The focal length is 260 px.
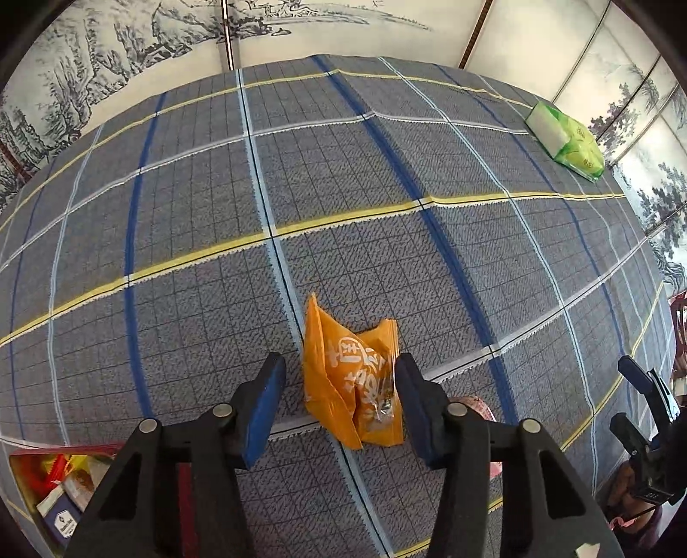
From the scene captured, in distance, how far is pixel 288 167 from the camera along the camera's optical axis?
0.18 metres

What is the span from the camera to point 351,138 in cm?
19.4

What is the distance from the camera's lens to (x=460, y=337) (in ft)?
0.48

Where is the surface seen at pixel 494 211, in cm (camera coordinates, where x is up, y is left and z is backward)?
(6.7, -12.8, -18.6)

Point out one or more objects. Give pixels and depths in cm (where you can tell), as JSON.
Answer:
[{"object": "pink snack packet", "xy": [479, 406]}, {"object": "plaid tabletop", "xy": [387, 172], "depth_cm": 18.4}, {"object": "orange snack packet", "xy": [352, 386], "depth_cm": 9.9}, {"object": "red box", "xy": [65, 485]}]

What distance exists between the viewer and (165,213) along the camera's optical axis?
154 mm

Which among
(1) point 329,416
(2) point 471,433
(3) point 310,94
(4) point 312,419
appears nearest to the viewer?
(2) point 471,433

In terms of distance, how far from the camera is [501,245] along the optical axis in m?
0.18

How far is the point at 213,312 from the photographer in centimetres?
13.7

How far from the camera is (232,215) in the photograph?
0.16m

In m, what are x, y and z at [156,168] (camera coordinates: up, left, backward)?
(0.106, 0.159, -0.167)

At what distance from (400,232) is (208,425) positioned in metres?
0.15

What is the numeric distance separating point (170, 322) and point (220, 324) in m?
0.03

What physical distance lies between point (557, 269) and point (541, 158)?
181 mm

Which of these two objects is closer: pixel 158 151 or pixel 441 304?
pixel 441 304

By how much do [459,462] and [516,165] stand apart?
29.5 cm

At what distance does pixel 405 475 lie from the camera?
11.8cm

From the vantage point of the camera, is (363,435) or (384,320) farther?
(384,320)
